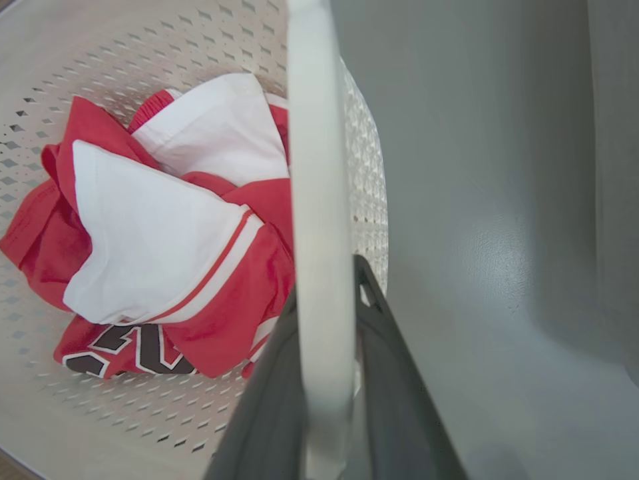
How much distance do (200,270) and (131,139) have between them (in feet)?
0.301

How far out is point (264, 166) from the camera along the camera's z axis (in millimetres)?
196

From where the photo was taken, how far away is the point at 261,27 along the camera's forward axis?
16.4 cm

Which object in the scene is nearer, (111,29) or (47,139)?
(111,29)

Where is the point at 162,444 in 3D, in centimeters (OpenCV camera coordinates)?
(-9.3, 12.2, 19.2)

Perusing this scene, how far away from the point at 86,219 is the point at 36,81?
3.44 inches

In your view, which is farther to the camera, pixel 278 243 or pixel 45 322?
pixel 45 322

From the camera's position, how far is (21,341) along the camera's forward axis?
0.719 feet

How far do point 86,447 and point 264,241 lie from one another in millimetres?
164

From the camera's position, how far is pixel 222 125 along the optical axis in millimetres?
187

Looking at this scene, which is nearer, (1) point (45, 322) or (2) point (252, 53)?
(2) point (252, 53)

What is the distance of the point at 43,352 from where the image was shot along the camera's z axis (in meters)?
0.223

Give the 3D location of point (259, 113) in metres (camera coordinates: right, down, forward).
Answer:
(-0.034, -0.073, 0.187)

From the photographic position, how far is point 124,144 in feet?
0.626

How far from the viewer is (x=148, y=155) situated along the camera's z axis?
19.6cm

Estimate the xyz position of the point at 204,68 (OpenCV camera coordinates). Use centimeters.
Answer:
(-6.8, -10.2, 19.1)

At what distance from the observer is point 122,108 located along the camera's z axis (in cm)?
21.5

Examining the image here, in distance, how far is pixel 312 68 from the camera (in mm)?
68

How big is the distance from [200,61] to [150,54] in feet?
0.094

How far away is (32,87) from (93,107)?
37mm
